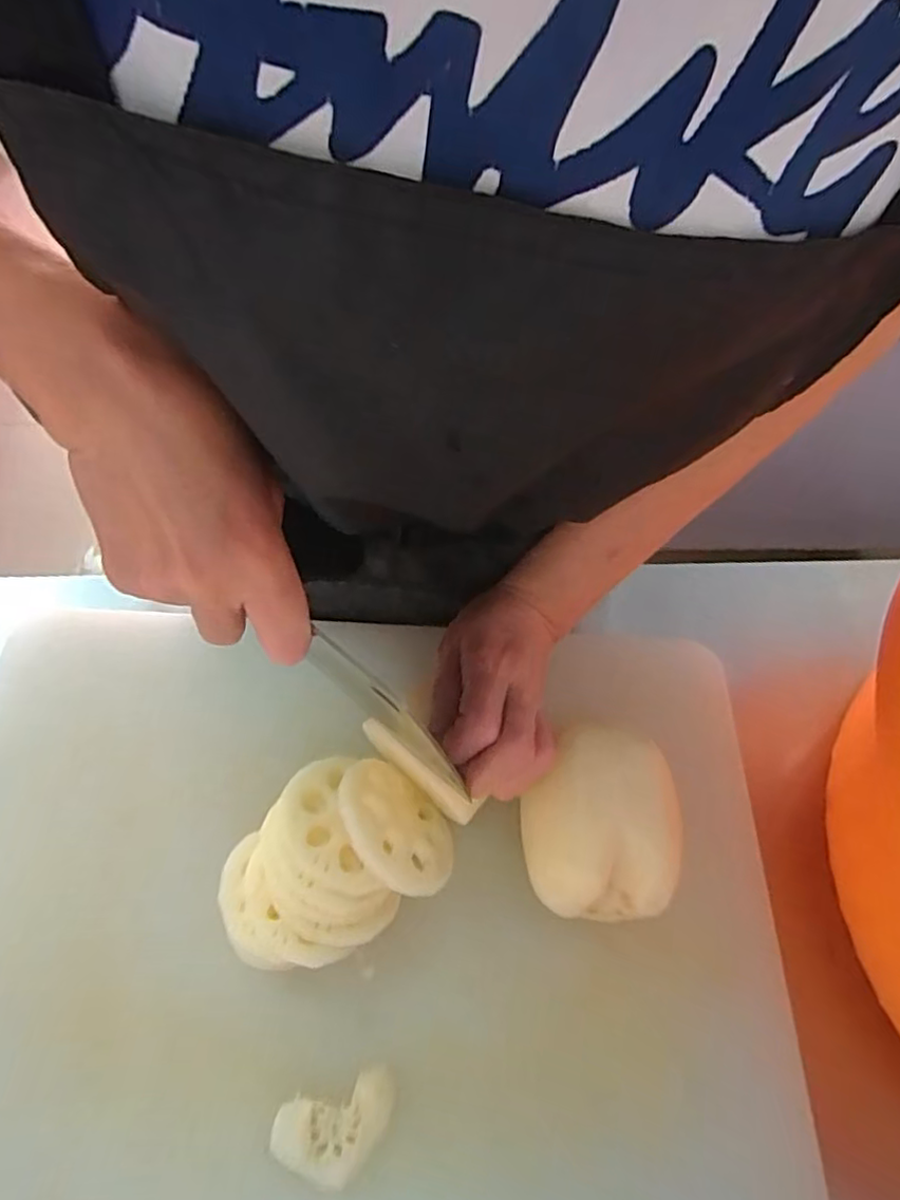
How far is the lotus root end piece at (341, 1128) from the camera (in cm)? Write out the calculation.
Opposite edges: (383, 1065), (306, 1181)
True size ≈ 6.4 cm
Size in the image = sqrt((383 - 306)^2 + (1181 - 1065)^2) = 139 px
Focal length ≈ 660 px
Depth = focal length * true size / size in the image = 660 * 6.4 / 139 = 30.4 cm
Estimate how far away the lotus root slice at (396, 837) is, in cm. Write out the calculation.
Opposite edges: (344, 774), (446, 884)
True size ≈ 7.8 cm
Size in the image = sqrt((446 - 344)^2 + (884 - 774)^2) = 150 px
Depth = focal length * true size / size in the image = 660 * 7.8 / 150 = 34.3 cm
